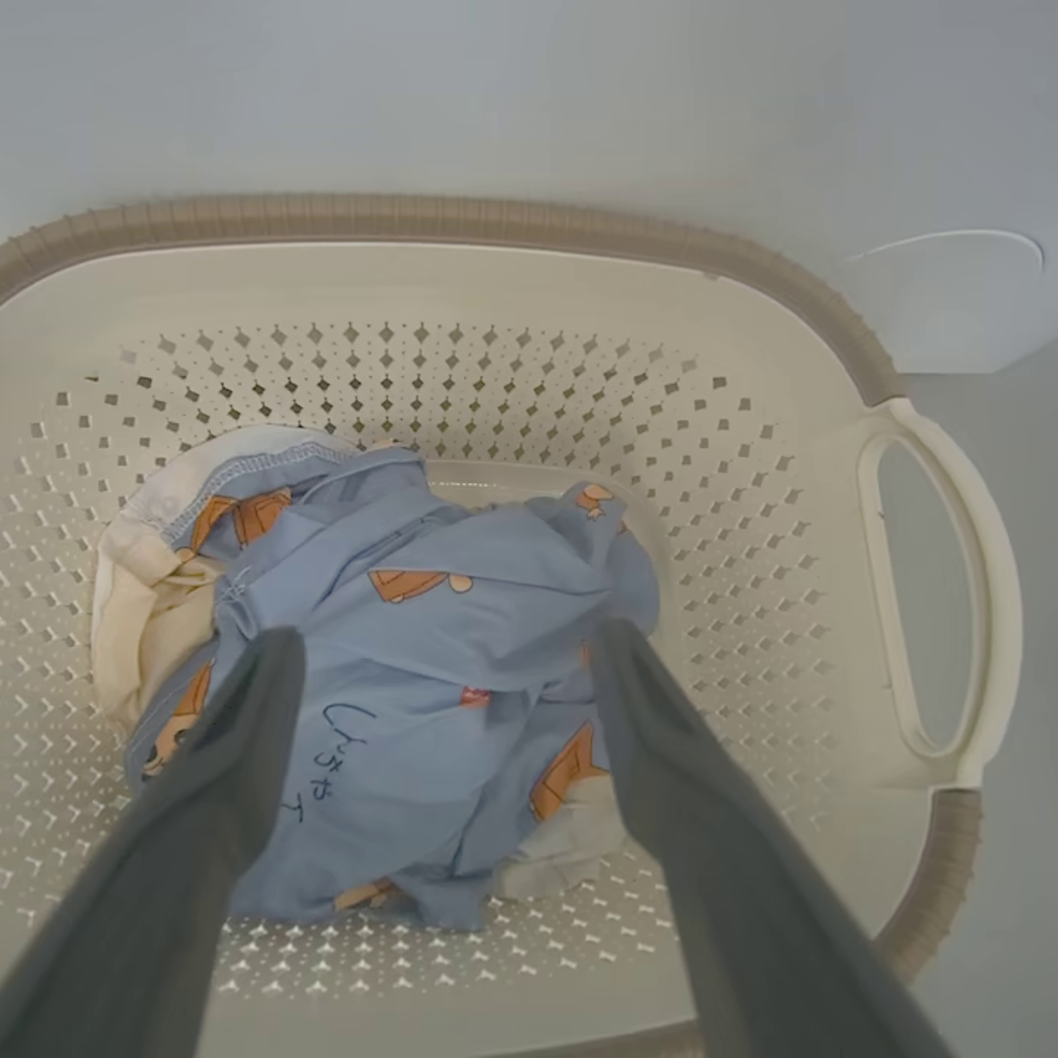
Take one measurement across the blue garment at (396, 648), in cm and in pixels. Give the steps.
Real size: about 13.8 cm
Edges: (354, 886), (427, 481)
Size in pixels = sqrt((427 - 354)^2 + (886 - 481)^2) = 412 px
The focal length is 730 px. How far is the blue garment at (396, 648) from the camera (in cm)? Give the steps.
Distance = focal length * real size / size in pixels = 730 * 13.8 / 412 = 24.5 cm
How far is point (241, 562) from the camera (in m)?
0.26
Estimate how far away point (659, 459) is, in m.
0.30
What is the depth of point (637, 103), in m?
0.18
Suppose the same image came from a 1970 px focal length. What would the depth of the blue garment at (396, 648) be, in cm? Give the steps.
Distance = focal length * real size / size in pixels = 1970 * 13.8 / 412 = 66.0 cm
